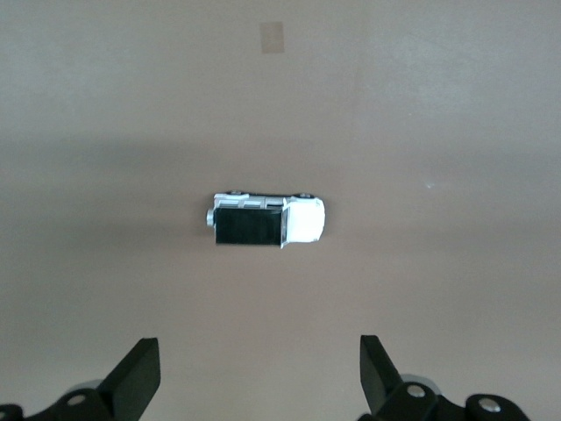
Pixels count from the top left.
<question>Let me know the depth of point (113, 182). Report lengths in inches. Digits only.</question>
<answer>15.2</answer>
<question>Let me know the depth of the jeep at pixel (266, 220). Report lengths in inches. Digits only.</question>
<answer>14.2</answer>
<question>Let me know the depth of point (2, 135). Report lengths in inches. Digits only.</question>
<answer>14.4</answer>
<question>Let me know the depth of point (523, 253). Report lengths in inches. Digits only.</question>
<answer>17.2</answer>
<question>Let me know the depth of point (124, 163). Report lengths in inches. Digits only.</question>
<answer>15.0</answer>
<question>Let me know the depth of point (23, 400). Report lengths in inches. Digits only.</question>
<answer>18.7</answer>
